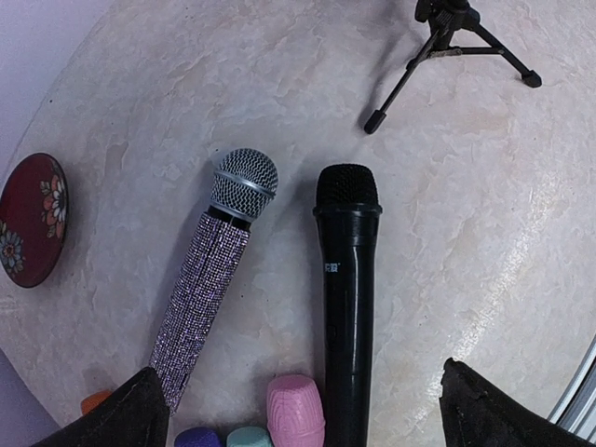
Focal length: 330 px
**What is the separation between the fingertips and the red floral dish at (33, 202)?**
It measures 15.5 inches.

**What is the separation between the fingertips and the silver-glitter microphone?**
It measures 6.3 inches.

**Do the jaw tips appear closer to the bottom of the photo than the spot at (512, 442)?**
No.

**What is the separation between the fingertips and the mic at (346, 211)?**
It measures 5.5 inches.

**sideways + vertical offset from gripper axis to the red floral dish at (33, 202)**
Shift 12.6 inches to the left and 1.0 inches down.

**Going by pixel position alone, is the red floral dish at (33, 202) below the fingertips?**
No.

